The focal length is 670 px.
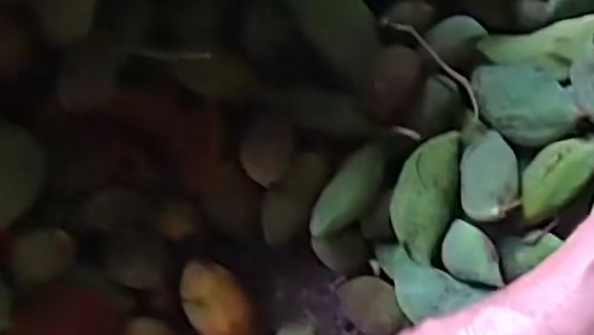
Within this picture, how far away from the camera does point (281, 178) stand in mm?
423

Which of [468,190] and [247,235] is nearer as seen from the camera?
[468,190]

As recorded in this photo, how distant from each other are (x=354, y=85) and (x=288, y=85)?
0.044 metres

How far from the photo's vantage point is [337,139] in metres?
0.440

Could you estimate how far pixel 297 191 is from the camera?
42.8 centimetres

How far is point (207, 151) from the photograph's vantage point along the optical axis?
17.22 inches

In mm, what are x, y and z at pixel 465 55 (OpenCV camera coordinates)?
(109, -73, 428)

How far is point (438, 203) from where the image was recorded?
15.56 inches

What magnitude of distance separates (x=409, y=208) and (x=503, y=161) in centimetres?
6.2

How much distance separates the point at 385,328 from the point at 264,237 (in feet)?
0.314

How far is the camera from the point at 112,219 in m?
0.424

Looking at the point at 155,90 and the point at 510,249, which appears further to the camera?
the point at 155,90

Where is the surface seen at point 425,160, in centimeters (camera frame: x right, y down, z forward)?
(7.9, -0.4, 40.8)

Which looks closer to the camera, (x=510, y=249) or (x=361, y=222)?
(x=510, y=249)

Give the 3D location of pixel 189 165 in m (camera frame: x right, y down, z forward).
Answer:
(-0.068, -0.001, 0.436)

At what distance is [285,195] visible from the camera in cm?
42.7

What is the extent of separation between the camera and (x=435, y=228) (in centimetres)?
39.2

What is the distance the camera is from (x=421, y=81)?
421 mm

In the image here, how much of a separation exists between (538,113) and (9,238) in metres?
0.321

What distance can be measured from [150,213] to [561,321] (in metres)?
0.272

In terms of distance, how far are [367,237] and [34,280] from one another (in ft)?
0.665
